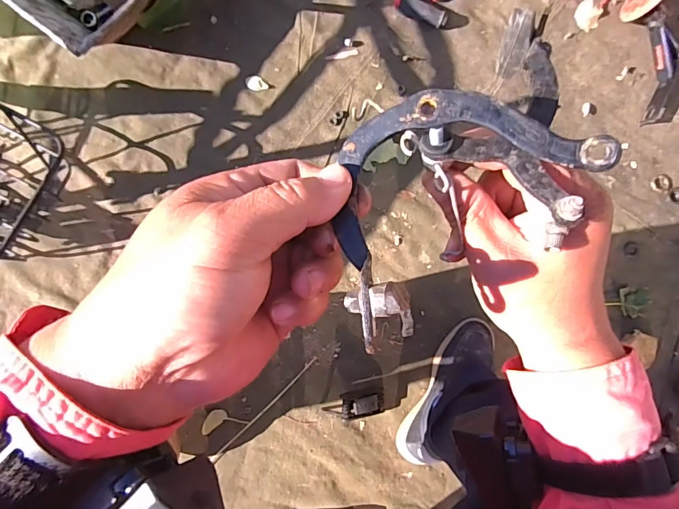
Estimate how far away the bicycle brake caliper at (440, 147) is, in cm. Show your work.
Endpoints: (358, 295), (622, 150)
Physical size: about 14.3 cm
Apparent size = sqrt((622 - 358)^2 + (295 - 150)^2) = 301 px
Focal length: about 440 px
Distance from the camera = focal length * physical size / apparent size = 440 * 14.3 / 301 = 20.9 cm
